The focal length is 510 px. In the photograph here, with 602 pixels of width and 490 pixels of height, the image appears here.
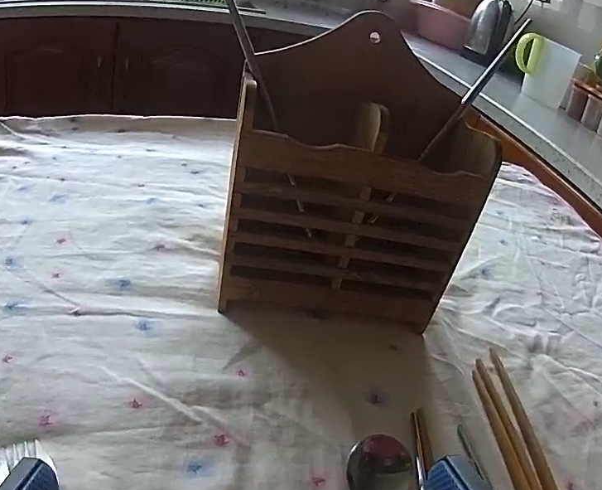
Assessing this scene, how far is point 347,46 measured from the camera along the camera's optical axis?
0.963ft

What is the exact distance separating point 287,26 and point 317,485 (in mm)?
1192

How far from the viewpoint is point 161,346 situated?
269 mm

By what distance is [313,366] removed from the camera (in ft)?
0.93

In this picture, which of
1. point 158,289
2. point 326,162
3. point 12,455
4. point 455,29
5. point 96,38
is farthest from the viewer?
point 455,29

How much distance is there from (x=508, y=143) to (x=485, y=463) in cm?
71.4

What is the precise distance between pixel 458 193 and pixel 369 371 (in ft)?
0.38

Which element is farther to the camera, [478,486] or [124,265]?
[124,265]

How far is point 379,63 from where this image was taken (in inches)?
11.80

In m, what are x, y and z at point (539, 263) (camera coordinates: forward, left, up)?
(0.479, -0.242, -0.011)

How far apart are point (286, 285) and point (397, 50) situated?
16.1cm

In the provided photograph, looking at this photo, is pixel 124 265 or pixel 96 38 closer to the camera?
pixel 124 265

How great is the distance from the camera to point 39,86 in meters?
1.14

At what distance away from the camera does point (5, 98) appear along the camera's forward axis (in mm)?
1130

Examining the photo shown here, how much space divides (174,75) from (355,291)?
1075 millimetres

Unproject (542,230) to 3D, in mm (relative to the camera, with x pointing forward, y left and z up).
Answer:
(548, -281, 24)

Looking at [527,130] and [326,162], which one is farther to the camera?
[527,130]

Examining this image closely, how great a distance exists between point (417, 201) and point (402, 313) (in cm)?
8.1

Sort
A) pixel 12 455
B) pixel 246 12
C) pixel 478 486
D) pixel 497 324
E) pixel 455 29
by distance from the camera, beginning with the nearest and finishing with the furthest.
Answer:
pixel 478 486
pixel 12 455
pixel 497 324
pixel 246 12
pixel 455 29

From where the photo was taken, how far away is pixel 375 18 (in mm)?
289

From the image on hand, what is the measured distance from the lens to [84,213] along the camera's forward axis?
1.203 feet

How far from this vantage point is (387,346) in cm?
31.7

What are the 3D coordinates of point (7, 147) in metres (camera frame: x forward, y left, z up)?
(0.436, 0.281, 0.104)
